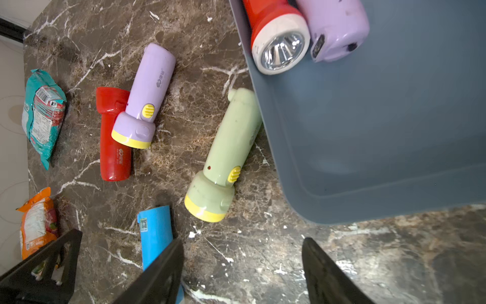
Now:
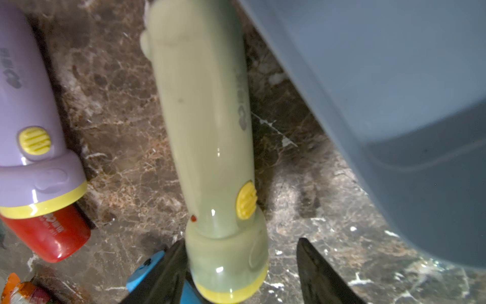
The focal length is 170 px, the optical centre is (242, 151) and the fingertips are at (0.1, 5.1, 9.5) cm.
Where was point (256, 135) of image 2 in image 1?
[252, 152]
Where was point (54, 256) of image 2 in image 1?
[107, 176]
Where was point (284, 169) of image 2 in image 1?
[259, 176]
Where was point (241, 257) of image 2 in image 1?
[219, 197]
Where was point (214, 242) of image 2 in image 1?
[211, 183]
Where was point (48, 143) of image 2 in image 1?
[152, 114]
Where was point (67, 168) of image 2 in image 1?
[151, 130]
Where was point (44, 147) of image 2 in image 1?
[149, 115]
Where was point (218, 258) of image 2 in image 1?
[210, 193]
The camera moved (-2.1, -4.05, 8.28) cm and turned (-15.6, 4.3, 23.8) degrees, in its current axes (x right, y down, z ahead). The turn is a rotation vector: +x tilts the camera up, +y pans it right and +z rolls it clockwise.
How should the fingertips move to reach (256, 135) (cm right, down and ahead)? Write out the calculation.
In image 1: (252, 152)
Lens distortion: small
Without the rotation = (252, 152) rotated by (15.6, -4.3, -23.8) degrees = (229, 104)
Disparity in y = 104 - 135 = -31 px
Pixels from centre = 104 - 151 = -47 px
Depth = (focal length · move down - pixels from centre · move ahead) / disparity = (170 · (-4.05) - (-47) · 8.28) / (-31) = (-688.5 - (-389.16)) / (-31) = -299.34 / (-31) = 9.7 cm
Right of the camera = (x - centre x) · depth / focal length = (256 - 242) · 9.7 / 170 = 0.8 cm
Down from the camera = (y - centre y) · depth / focal length = (135 - 151) · 9.7 / 170 = -0.9 cm
Offset = (right, down, depth) - fingertips = (0.8, -0.9, 9.7) - (0.1, 5.1, 9.5) = (0.7, -6.0, 0.2) cm
Would closing now pinch that exact spot? no
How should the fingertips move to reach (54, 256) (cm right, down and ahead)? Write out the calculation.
In image 1: (107, 176)
Lens distortion: small
Without the rotation = (107, 176) rotated by (15.6, -4.3, -23.8) degrees = (105, 187)
Disparity in y = 187 - 256 = -69 px
Pixels from centre = 187 - 151 = 36 px
Depth = (focal length · move down - pixels from centre · move ahead) / disparity = (170 · (-4.05) - 36 · 8.28) / (-69) = (-688.5 - 298.08) / (-69) = -986.58 / (-69) = 14.3 cm
Right of the camera ≈ -15.8 cm
Down from the camera ≈ 8.3 cm
Offset = (right, down, depth) - fingertips = (-15.8, 8.3, 14.3) - (0.1, 5.1, 9.5) = (-15.9, 3.2, 4.8) cm
Would closing now pinch that exact spot? no
